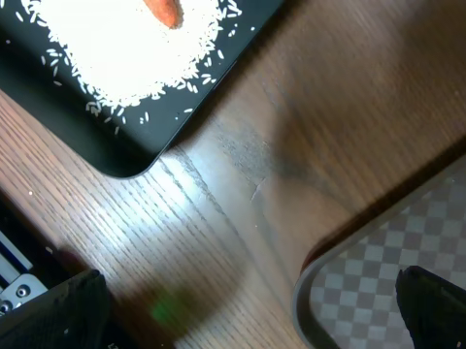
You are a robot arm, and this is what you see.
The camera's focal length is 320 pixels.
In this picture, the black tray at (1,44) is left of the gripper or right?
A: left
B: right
A: left

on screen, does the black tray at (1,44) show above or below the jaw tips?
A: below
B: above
B: above

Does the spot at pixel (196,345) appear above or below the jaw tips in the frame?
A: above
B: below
B: below

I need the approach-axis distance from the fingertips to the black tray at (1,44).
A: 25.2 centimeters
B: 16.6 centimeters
B: 16.6 centimeters

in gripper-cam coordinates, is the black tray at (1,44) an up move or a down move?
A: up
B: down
A: up

